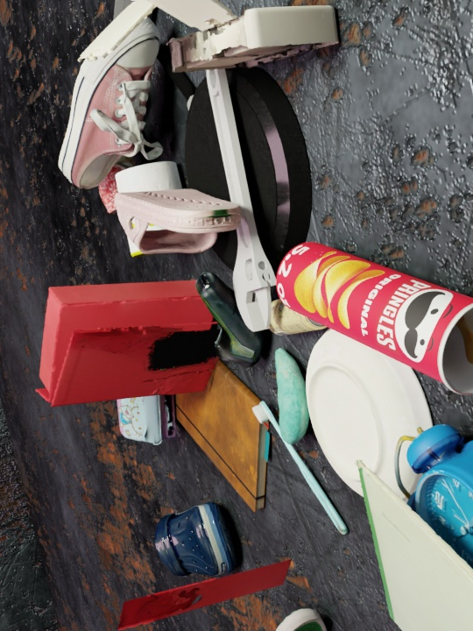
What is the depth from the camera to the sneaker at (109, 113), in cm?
96.9
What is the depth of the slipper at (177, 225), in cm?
85.2
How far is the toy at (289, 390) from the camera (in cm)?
86.9
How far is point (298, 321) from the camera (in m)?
0.786
